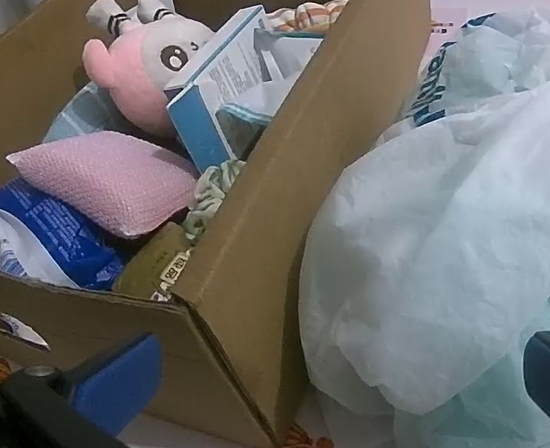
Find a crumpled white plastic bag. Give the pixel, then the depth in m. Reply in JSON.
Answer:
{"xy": [531, 227], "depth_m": 0.163}

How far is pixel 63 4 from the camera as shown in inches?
17.51

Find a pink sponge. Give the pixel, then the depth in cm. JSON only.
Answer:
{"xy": [104, 182], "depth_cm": 31.8}

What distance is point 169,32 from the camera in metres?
0.388

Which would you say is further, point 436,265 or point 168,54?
point 168,54

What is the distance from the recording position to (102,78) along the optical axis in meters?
0.380

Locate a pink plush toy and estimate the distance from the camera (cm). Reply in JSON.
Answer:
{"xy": [135, 75], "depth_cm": 37.9}

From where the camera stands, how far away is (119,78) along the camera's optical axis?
0.382 m

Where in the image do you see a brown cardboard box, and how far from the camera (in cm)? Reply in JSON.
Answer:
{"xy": [356, 59], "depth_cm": 27.7}

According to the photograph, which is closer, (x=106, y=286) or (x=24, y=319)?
(x=24, y=319)

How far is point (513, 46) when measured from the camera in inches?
10.16

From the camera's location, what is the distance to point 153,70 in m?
0.378

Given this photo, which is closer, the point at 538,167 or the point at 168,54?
the point at 538,167

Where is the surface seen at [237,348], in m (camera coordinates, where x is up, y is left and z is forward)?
(-0.042, 0.013, 0.192)

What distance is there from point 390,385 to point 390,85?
222 millimetres

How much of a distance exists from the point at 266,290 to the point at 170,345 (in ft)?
0.132

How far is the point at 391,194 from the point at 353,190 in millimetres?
15

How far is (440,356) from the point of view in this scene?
0.166 m

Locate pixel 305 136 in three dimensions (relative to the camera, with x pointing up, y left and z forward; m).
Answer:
(0.035, -0.012, 0.231)

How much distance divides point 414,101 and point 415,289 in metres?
0.133

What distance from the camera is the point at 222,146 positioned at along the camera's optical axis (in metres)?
0.371
